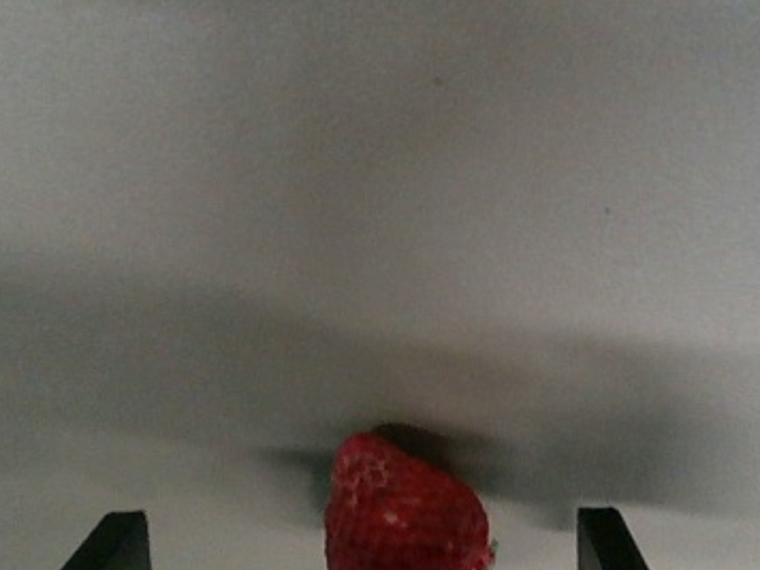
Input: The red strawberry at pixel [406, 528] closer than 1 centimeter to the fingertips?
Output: No
